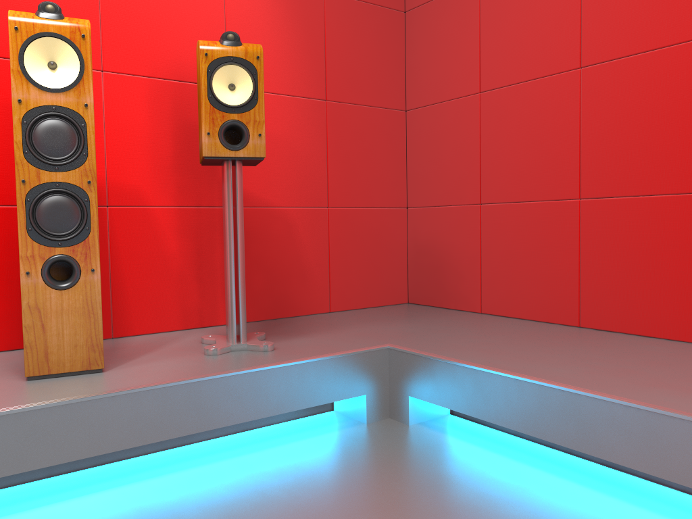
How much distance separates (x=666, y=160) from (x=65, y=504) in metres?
2.09

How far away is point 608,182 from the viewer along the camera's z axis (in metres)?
2.22

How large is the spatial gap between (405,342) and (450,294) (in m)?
0.85

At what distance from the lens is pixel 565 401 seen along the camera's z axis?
1497 millimetres

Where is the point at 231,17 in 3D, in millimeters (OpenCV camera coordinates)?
(-480, -1013, 2513)

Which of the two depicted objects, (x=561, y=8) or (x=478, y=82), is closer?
(x=561, y=8)

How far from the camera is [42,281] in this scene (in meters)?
1.66

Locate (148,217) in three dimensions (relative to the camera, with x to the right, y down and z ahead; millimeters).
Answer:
(-771, -162, 2338)

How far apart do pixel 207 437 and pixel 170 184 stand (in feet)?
3.37

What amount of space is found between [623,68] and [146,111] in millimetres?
1780

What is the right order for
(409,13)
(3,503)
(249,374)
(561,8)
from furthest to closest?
1. (409,13)
2. (561,8)
3. (249,374)
4. (3,503)

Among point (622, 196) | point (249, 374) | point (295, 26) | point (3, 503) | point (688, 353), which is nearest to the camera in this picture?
point (3, 503)

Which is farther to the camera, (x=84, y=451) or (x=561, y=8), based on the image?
(x=561, y=8)

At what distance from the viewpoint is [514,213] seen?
2.57m

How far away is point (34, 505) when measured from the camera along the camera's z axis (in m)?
1.45

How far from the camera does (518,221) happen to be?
2.56 meters

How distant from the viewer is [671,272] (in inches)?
80.8

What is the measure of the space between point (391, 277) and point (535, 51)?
1.26 metres

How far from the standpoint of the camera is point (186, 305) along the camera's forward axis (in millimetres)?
2441

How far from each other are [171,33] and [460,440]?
1859 millimetres

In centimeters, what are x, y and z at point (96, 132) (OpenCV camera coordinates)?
(-92, -47, 221)

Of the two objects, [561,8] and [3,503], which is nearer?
[3,503]

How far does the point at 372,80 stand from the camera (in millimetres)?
2963
